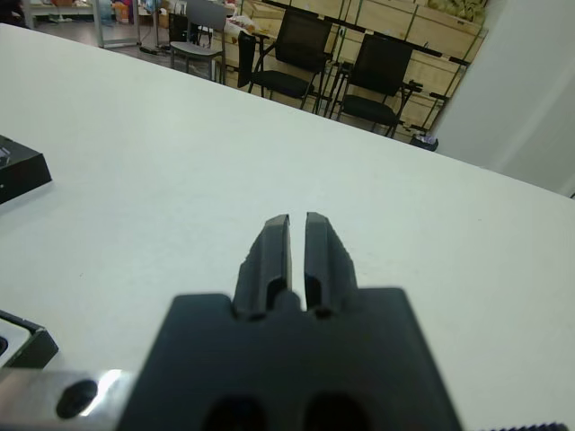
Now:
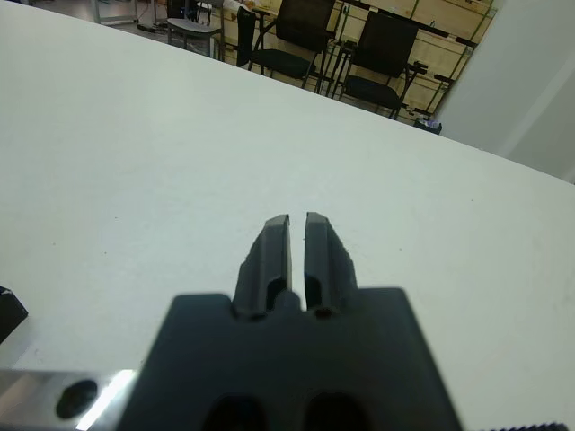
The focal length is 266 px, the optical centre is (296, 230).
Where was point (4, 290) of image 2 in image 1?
[37, 328]
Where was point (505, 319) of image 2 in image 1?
[520, 341]
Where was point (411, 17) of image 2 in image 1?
[406, 39]
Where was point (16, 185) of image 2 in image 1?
[38, 215]
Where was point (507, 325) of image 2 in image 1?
[522, 347]
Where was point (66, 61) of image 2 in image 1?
[78, 88]
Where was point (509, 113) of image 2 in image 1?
[504, 128]
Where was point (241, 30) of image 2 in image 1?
[241, 52]
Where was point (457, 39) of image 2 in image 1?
[451, 58]
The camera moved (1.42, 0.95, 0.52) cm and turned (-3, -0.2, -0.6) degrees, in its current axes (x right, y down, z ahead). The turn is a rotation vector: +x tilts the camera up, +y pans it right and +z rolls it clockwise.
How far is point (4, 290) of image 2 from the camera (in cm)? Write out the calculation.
Same point in image 1: (37, 328)
Lens distortion: too large to triangulate
Depth by eye ≈ 11.5 cm
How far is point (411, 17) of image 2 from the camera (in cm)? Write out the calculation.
Same point in image 1: (406, 39)
Lens distortion: small
Without the rotation = (406, 39) rotated by (3, 0.2, 0.6) degrees = (414, 18)
Shift in x = 414 − 411 = 3 px, too small to triangulate
Depth by eye ≈ 188.7 cm
